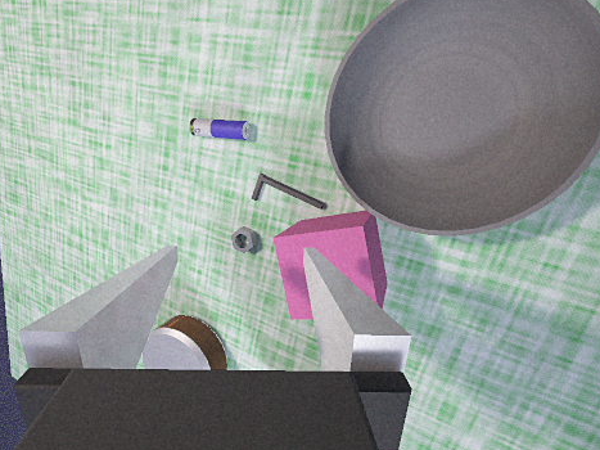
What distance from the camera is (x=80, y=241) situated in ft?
1.14

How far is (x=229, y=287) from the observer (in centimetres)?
29.2

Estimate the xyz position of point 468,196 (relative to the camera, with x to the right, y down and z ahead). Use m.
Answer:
(0.099, -0.017, 0.204)

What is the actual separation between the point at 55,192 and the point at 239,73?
0.27 meters

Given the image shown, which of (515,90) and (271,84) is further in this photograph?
(271,84)

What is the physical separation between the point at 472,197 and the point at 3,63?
0.49 meters

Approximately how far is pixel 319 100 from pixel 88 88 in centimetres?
24.1

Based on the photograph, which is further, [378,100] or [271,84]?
[271,84]

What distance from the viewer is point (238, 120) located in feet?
0.83

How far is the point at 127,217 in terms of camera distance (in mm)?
316

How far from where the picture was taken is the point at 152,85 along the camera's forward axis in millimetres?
272

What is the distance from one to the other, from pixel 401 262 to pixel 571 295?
0.309 ft

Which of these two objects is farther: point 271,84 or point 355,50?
point 271,84

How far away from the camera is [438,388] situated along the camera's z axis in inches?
9.84

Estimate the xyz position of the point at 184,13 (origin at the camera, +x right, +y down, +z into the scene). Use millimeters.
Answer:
(-95, -172, 248)

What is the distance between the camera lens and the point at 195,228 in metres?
0.29

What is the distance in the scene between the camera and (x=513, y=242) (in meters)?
0.21
